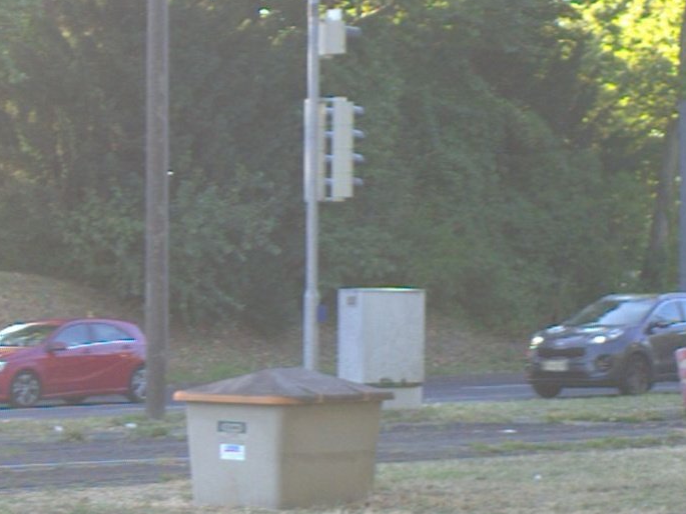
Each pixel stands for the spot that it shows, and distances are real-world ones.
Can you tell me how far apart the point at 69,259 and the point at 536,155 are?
15646 mm

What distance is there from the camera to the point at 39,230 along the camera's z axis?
224 feet

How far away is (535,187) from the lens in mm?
78438

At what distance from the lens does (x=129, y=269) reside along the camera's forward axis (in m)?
68.2

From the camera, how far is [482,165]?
76120 millimetres

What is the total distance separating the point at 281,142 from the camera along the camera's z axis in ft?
231

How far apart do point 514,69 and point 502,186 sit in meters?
4.42

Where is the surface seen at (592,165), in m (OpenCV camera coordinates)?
(5.62, -2.05, 78.29)

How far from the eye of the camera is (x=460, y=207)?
7619cm

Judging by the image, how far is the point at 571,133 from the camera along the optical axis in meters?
78.3

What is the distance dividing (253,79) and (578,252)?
11185mm

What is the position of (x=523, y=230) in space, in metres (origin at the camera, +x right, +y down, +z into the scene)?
(4.02, -0.59, 77.39)

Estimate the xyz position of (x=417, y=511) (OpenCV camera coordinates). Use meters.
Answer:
(0.49, 1.66, 22.59)

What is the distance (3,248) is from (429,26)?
10395mm

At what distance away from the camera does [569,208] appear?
7770 cm

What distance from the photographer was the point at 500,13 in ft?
233

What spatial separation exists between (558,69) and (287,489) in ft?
190
